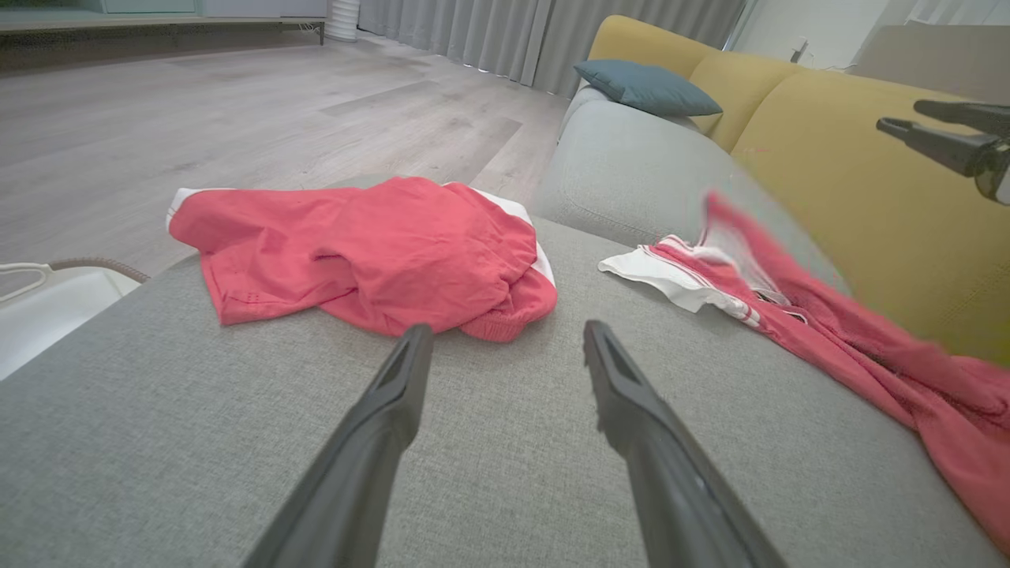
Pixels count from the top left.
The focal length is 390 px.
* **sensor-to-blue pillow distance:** 57 inches
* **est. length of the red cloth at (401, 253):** 10 inches
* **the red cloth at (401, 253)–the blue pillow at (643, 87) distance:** 62 inches
